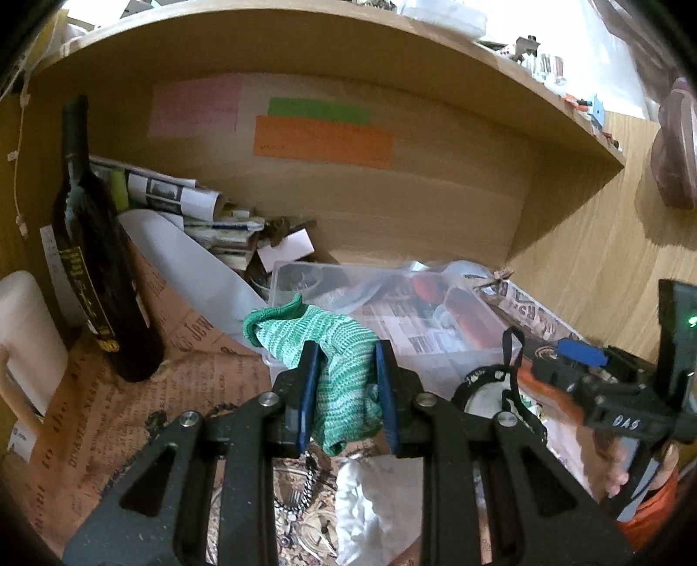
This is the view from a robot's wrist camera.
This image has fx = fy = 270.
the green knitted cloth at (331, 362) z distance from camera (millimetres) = 108
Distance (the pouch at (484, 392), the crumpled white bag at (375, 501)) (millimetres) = 144
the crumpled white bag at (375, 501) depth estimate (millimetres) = 131
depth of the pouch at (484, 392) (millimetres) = 214
